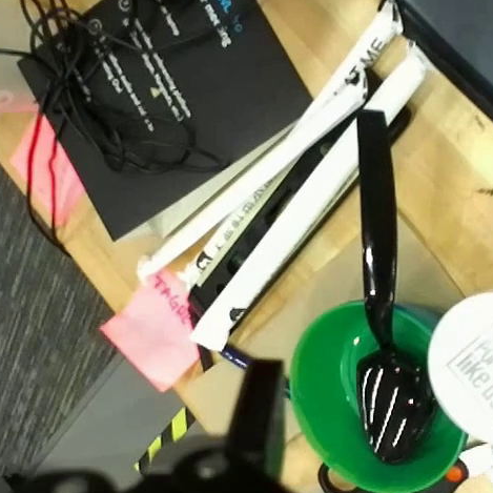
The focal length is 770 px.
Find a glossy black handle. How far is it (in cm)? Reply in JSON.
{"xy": [372, 130], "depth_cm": 39.2}
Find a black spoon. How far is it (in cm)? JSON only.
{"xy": [391, 375], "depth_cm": 46.8}
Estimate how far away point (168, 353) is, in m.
0.599
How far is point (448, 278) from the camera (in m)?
0.480
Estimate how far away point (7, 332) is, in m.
2.234
